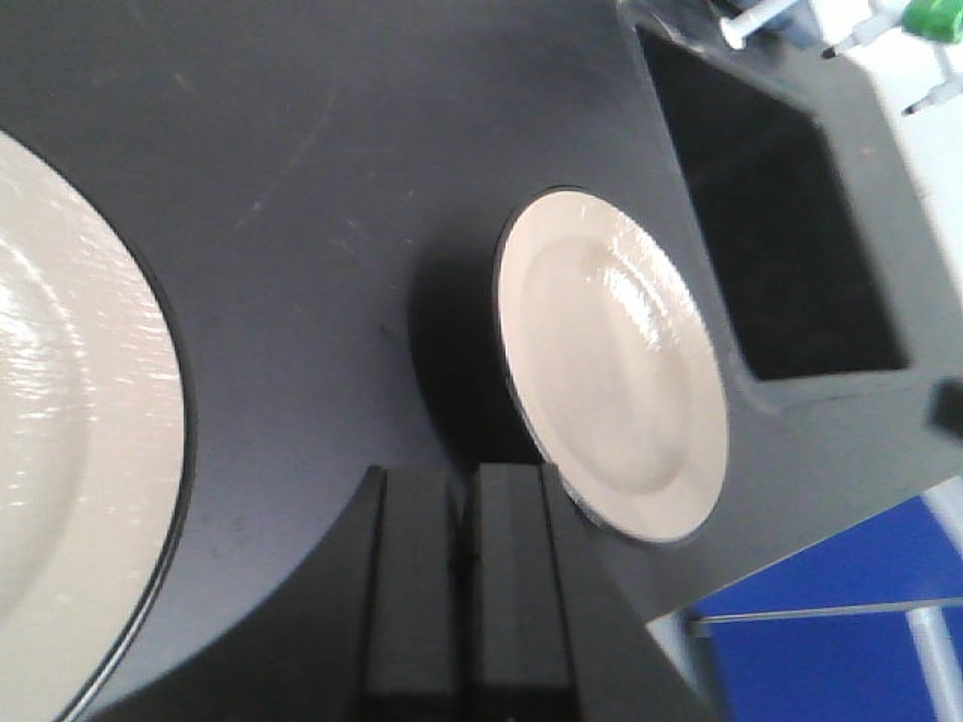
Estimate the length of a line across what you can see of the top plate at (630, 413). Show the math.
Actual span ≈ 21.5 cm
Endpoints: (543, 195), (680, 537)
Span in the image = √((680 − 543)² + (537 − 195)²) = 368 px
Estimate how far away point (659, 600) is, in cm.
47.9
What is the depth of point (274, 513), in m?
0.322
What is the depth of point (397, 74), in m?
0.492
